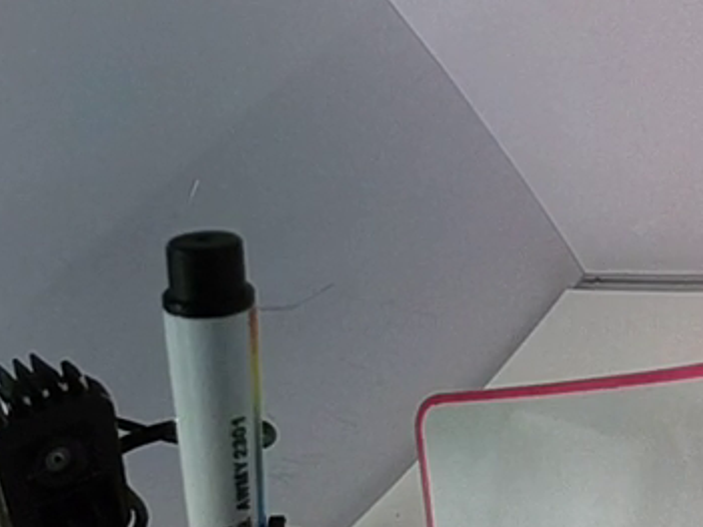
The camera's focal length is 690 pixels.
Question: Give me the range from the camera to the spot at [279, 117]. (Unit: millimeters) Answer in JSON.
Answer: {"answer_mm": 848}

Question: Tell me the distance from the viewpoint to the spot at [369, 495]. (Unit: millimeters) Answer in JSON.
Answer: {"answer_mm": 895}

Question: Is the spot at [389, 299] less than 2000 mm from the camera? Answer in JSON.
Answer: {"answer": true}

Question: Depth of the spot at [273, 109] from the viewer, in millimeters? Answer in JSON.
Answer: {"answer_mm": 844}

Question: How much distance separates the camera from the spot at [647, 279], in millimeters? Answer in JSON.
Answer: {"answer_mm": 887}

Question: From the viewpoint of this shot, is the spot at [637, 219] under 1000 mm away? Answer in JSON.
Answer: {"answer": true}

Question: depth from camera for the spot at [411, 289]
(Unit: millimeters) Answer in JSON.
Answer: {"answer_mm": 920}

